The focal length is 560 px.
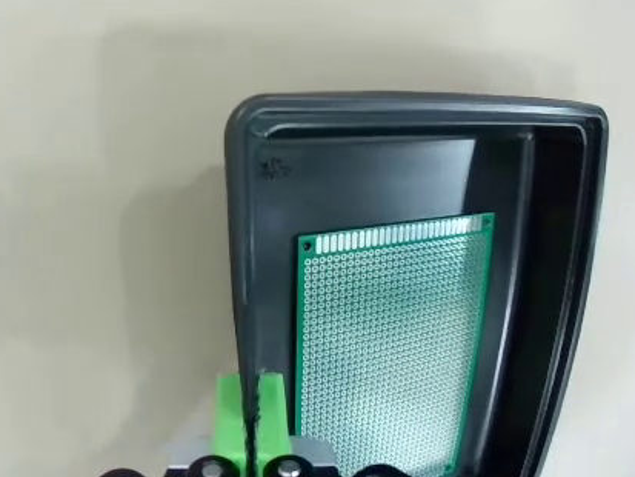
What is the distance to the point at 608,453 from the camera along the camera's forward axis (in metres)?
0.296

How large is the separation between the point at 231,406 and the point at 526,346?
0.120 meters

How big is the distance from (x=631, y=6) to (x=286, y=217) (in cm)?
18.1

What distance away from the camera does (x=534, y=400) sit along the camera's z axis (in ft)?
0.642

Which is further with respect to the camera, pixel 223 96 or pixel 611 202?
pixel 611 202

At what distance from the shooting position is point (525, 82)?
0.625 ft

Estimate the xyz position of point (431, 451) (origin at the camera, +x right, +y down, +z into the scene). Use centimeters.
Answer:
(4.6, 8.3, 20.6)

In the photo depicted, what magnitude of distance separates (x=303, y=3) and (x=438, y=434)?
0.532 ft

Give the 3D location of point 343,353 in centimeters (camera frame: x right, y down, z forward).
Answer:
(0.9, 3.6, 17.3)

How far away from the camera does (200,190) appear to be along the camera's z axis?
16.1cm

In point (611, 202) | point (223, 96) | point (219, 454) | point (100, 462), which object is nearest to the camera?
point (219, 454)

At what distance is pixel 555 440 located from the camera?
0.266 meters

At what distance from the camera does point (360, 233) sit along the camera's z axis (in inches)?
6.40

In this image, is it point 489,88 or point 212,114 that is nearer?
point 212,114

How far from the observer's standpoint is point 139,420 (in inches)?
7.00

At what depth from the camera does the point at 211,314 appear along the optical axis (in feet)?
0.574

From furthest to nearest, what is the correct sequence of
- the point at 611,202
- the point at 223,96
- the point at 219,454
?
the point at 611,202 > the point at 223,96 > the point at 219,454

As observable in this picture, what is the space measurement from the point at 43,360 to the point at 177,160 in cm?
7.8

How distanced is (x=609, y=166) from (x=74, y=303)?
0.716 ft

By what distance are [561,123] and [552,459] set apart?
201 mm

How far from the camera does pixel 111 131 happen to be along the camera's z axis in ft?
0.482

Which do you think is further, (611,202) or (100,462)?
(611,202)

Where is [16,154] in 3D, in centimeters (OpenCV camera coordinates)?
(-8.4, -2.4, 13.9)
